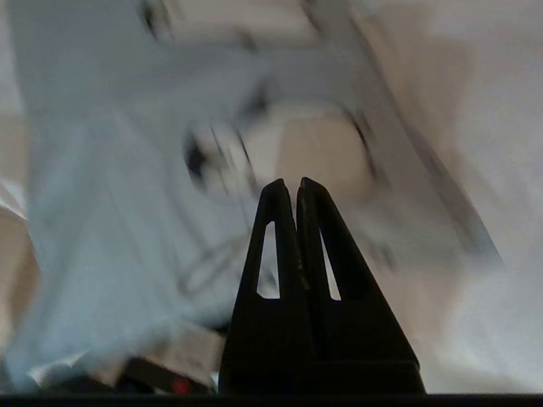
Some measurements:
What depth does the camera see point <83, 74> at (inches)?
Answer:
Approximately 10.2 in
Now determine: point <82, 335> or point <526, 385>, which is farther from the camera?
Answer:
Point <526, 385>
Point <526, 385> from point <503, 259>, distance (inches)?
Answer:
Approximately 4.7 in
does the camera sit more than 5 in from point <320, 131>
Return a boolean.
Answer:
True
Depth reading at point <503, 259> (inches)?
Answer:
Approximately 12.6 in
